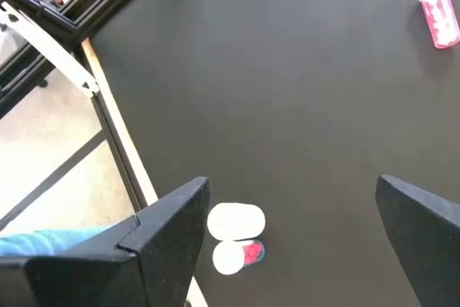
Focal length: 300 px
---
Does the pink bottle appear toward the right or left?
right
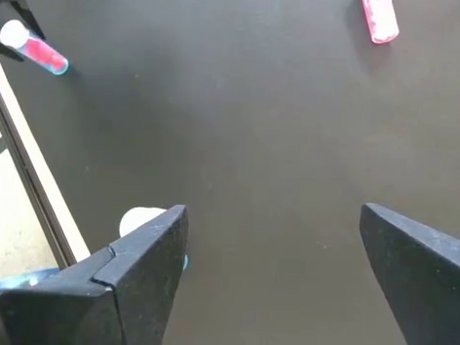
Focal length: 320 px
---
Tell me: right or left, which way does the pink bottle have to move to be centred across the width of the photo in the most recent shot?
left
